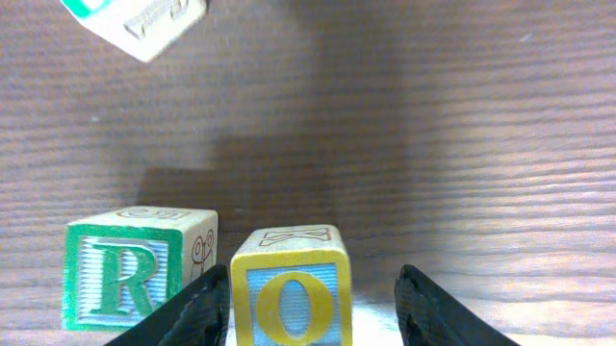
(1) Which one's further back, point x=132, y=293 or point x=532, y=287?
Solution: Point x=532, y=287
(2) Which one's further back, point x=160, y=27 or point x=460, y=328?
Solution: Point x=160, y=27
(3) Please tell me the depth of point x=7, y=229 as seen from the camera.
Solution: 0.108 metres
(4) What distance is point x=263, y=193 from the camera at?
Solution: 0.108 metres
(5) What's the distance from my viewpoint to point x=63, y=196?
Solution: 0.108 metres
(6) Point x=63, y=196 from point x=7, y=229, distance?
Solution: 0.023 metres
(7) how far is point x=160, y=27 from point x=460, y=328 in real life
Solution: 0.112 metres
